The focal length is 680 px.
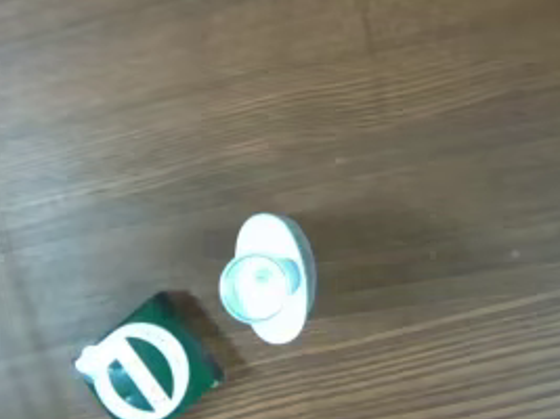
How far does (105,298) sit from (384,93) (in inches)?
8.37

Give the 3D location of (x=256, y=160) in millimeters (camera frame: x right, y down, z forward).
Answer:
(-13, -31, 420)

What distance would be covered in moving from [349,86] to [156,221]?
5.70 inches

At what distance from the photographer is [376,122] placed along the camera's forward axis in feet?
1.350

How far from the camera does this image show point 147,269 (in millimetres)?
428

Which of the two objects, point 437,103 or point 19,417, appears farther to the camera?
point 19,417

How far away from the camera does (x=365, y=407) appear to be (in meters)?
0.410

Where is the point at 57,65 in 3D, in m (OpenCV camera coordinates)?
(-0.140, -0.092, 0.437)

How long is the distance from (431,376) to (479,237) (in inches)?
3.43

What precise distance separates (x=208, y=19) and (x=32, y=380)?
0.813 ft

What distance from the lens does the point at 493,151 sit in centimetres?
40.2

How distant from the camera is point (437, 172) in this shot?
406 mm

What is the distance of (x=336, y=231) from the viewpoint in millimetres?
413

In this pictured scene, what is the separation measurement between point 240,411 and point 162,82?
20.7cm

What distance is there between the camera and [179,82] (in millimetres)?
427

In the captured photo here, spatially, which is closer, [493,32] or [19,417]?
[493,32]

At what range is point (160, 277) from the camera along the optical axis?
0.426 m

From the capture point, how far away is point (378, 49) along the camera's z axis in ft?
1.353

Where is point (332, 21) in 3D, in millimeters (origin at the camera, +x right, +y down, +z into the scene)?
(33, -117, 416)

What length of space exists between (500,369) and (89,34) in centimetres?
32.7
